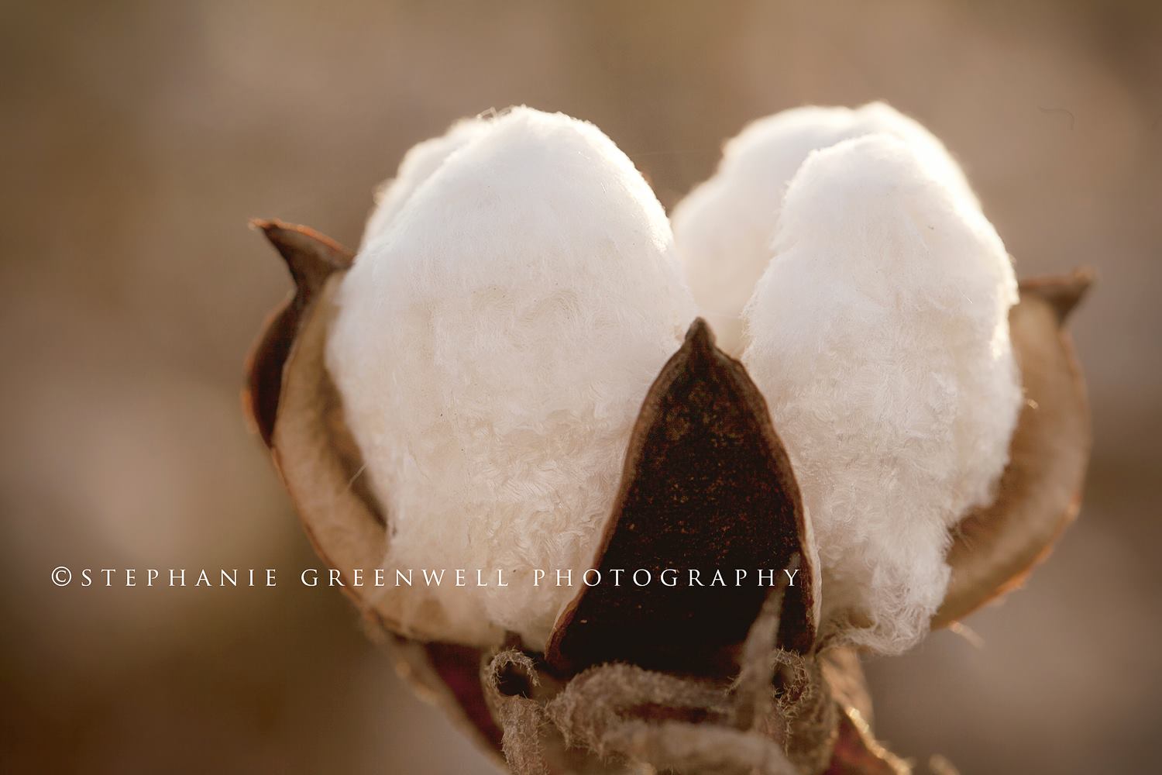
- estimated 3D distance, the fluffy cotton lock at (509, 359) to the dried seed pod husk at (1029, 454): 1.9 in.
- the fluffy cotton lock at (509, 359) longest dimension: 1.4 in.
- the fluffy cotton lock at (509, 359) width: 0.9 in.
